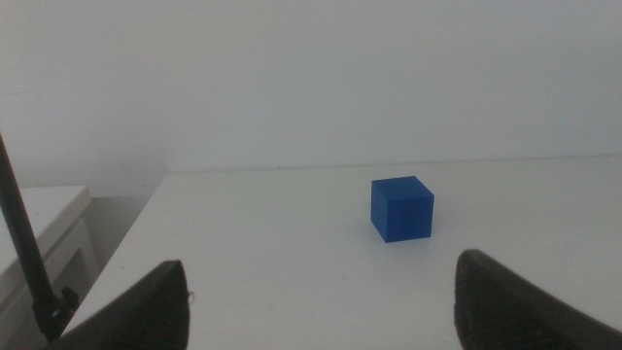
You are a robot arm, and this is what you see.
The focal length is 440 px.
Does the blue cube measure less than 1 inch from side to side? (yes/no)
no

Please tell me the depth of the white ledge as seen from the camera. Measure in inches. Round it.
22 inches

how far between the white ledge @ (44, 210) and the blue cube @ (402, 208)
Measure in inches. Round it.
17 inches

